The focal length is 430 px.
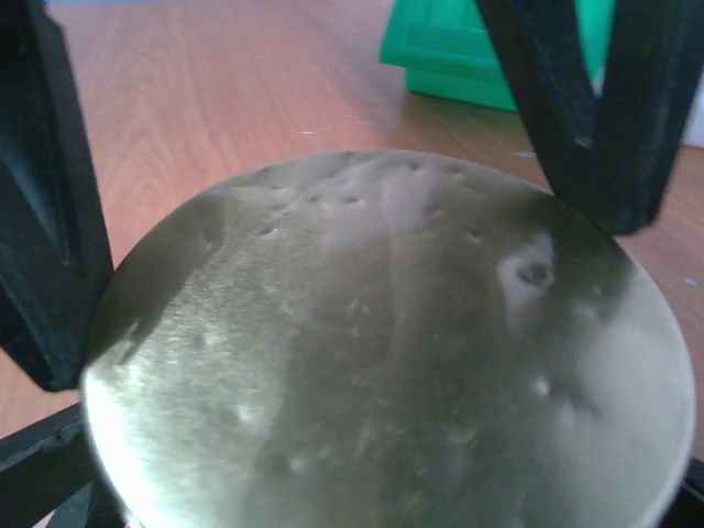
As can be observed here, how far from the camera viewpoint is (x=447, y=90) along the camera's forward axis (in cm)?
27.4

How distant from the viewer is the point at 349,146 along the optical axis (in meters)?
0.23

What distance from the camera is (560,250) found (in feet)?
0.23

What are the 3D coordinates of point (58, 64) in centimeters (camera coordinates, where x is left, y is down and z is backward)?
(5.2, -3.5, -7.6)

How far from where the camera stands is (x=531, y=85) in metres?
0.08

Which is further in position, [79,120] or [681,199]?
[681,199]

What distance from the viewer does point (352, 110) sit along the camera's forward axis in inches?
10.55

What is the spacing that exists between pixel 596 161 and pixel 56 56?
3.74 inches

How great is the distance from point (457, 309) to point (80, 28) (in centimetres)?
48.8

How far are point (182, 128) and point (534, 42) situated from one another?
0.707 feet

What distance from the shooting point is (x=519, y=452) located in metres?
0.05

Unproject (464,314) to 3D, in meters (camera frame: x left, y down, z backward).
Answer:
(-0.016, 0.007, -0.061)

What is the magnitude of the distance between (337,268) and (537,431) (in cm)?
3.6

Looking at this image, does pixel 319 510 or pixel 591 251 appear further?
pixel 591 251

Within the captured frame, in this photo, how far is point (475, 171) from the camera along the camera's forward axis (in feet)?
0.29

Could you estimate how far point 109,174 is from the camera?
0.684ft

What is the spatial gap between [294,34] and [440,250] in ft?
1.27

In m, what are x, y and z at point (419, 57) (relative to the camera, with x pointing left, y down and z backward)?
(-0.039, -0.120, -0.250)

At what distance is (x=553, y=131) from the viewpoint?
79 millimetres

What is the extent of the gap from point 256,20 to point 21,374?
41.3 cm

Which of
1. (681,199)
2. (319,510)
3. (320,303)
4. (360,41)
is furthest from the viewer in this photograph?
(360,41)

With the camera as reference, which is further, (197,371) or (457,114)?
(457,114)

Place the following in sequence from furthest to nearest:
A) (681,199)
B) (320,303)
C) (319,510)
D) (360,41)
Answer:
(360,41) > (681,199) > (320,303) > (319,510)
